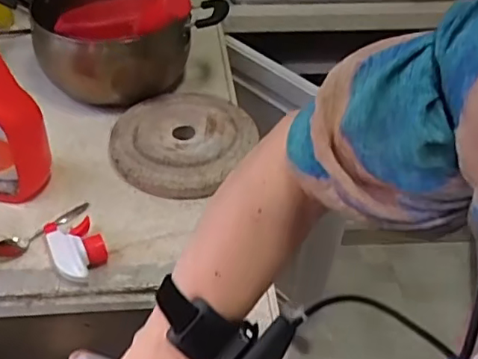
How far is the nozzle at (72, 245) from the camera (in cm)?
67.2
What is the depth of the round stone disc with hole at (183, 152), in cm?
84.1
